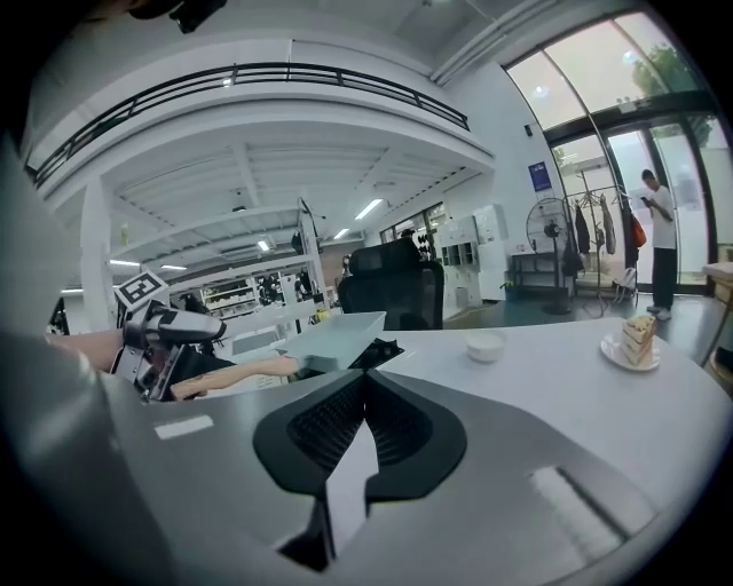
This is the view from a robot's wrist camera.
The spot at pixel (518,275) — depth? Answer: Close to 229.5 centimeters.
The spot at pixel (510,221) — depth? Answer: Close to 232.0 centimeters.
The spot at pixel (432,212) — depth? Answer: Close to 388.3 centimeters.
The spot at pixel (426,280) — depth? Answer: Close to 73.7 centimeters.
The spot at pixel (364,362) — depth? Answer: Close to 30.0 centimeters.
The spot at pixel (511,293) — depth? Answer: Close to 227.3 centimeters.
